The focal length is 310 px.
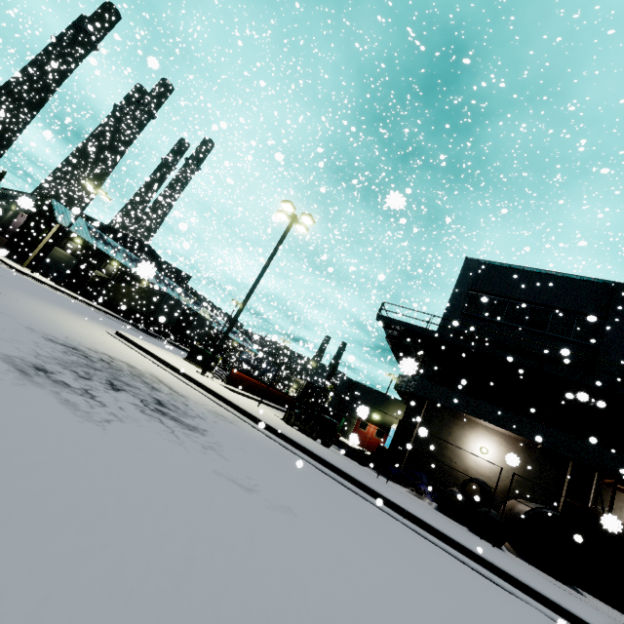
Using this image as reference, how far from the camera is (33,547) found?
180 centimetres

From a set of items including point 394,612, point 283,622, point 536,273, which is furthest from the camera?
point 536,273

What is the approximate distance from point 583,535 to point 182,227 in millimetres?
12659

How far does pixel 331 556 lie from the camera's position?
367 centimetres

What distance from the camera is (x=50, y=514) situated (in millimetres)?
2117

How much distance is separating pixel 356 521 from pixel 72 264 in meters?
45.8

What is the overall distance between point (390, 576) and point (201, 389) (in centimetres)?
908

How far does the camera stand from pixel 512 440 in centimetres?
1662

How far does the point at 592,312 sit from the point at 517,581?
17.3 meters

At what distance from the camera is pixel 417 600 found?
367 centimetres

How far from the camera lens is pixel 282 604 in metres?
2.41

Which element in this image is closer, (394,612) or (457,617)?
(394,612)

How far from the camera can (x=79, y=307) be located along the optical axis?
21.3 m

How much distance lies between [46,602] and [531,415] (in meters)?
20.5

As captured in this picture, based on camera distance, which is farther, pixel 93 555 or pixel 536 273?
pixel 536 273

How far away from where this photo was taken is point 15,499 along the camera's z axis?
2084mm

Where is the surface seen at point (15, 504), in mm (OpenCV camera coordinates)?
(-1950, 1265, 2049)

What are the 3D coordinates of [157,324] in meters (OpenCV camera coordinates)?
(-19.26, 1.52, 38.88)

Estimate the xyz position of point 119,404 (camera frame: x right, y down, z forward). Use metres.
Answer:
(-3.20, 1.53, 5.18)

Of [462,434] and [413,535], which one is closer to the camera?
[413,535]

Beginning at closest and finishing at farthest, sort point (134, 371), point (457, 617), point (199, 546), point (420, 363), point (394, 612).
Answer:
point (199, 546)
point (394, 612)
point (457, 617)
point (134, 371)
point (420, 363)

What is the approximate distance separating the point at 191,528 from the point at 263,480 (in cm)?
253

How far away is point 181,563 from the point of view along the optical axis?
2.29 m
